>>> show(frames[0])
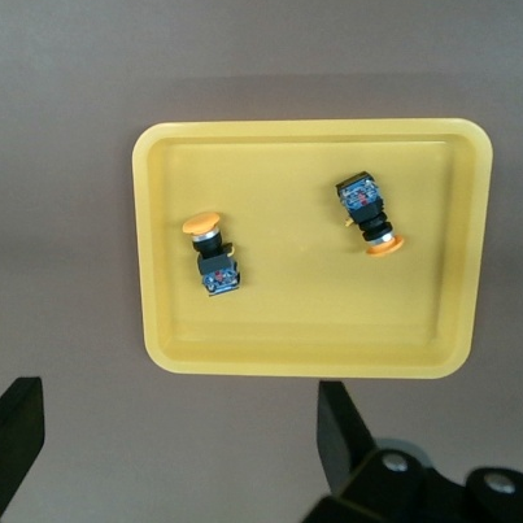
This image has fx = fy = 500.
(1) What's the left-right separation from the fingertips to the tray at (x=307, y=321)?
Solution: Right by 11.1 centimeters.
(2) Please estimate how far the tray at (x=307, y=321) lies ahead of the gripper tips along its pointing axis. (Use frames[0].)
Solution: 36.8 centimeters.
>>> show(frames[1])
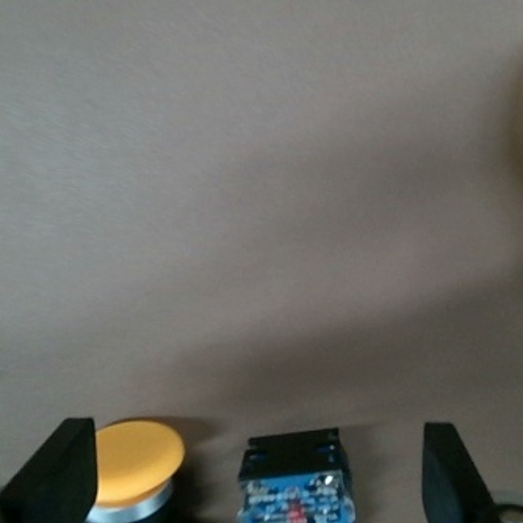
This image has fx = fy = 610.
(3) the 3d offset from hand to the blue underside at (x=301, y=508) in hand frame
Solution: Right by 1.0 centimeters, down by 3.3 centimeters, forward by 2.0 centimeters.
